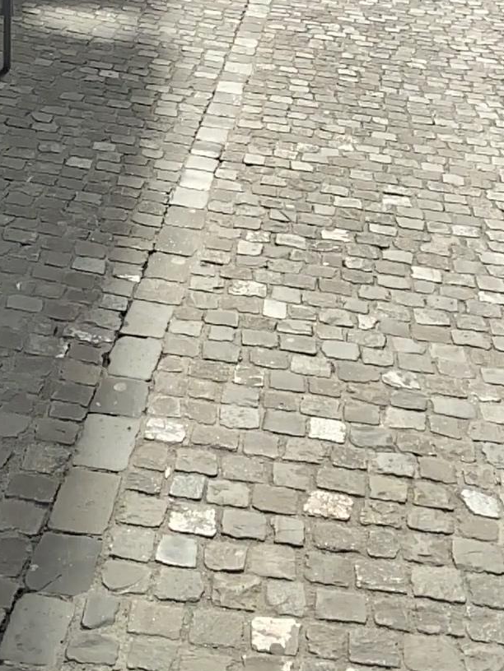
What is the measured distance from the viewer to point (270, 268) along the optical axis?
3889 millimetres

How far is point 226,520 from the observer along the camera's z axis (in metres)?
2.74

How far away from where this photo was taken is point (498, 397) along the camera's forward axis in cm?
334

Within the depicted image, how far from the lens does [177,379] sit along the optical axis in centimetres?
323

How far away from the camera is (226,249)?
13.0ft

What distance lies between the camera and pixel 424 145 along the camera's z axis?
493cm

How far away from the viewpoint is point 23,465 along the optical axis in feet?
9.16

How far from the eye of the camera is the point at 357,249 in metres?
4.08

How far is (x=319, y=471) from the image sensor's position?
294cm
